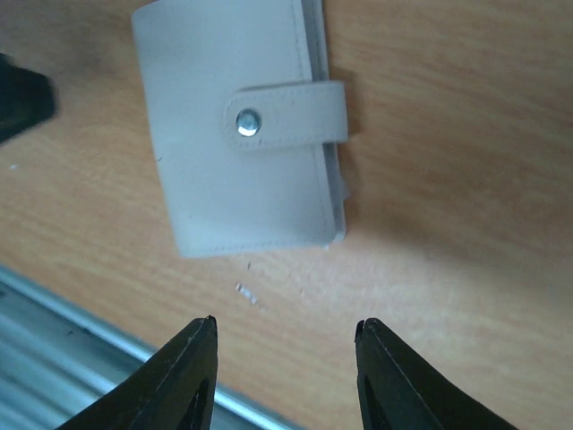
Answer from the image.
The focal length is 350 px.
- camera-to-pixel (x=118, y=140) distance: 17.5 centimetres
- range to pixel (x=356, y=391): 16.6 centimetres
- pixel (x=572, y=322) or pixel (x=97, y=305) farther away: Pixel (x=97, y=305)
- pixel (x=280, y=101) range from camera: 12.8 centimetres
